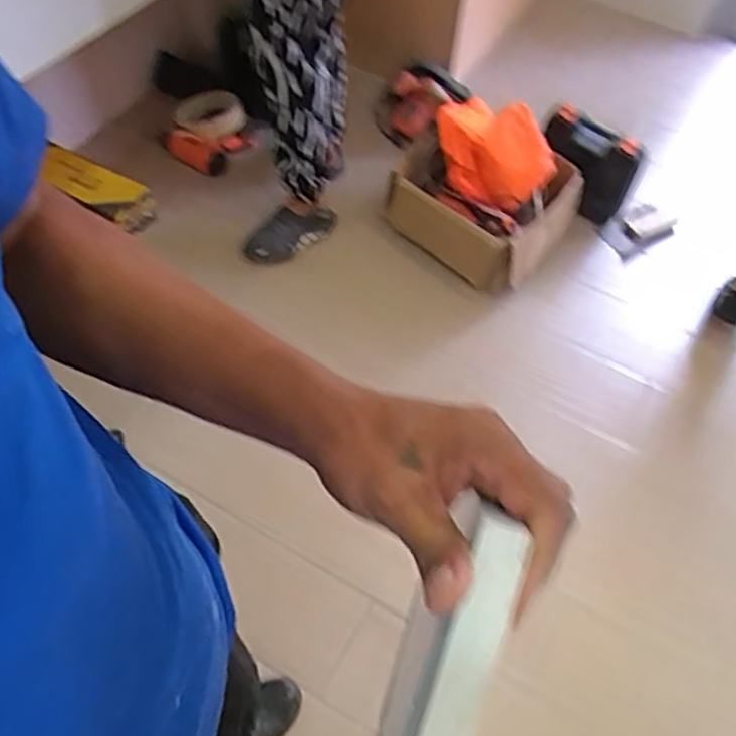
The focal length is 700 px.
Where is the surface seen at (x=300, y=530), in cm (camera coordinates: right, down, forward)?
(-13.4, 32.5, 142.8)

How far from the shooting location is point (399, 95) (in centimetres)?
201.4

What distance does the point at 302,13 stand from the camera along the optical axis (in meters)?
1.43

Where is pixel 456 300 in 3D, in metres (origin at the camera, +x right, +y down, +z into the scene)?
(0.234, -0.178, 1.838)

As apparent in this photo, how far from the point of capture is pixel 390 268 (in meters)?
1.91

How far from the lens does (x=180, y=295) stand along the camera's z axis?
38.4cm

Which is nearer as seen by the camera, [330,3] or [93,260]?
[93,260]

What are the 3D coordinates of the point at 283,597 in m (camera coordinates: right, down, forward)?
(-0.162, 0.445, 1.390)

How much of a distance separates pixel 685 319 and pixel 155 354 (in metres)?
1.63

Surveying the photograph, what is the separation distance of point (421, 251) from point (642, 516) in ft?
2.75

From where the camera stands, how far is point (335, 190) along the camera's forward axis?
1.94 meters

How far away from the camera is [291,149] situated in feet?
5.40

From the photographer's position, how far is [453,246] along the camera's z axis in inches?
67.95

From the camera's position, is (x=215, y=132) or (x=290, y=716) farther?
(x=215, y=132)

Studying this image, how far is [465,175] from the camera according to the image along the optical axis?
1.69 m

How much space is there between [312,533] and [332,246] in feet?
2.93

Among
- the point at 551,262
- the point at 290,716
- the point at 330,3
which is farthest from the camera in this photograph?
the point at 551,262

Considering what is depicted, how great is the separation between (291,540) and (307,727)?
1.096ft

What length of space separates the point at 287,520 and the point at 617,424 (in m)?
0.79

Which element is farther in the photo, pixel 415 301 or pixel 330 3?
pixel 415 301

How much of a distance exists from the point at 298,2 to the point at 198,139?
26.39 inches

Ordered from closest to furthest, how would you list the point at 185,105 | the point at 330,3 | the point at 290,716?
the point at 290,716 → the point at 330,3 → the point at 185,105

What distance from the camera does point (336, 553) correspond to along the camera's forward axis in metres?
1.41
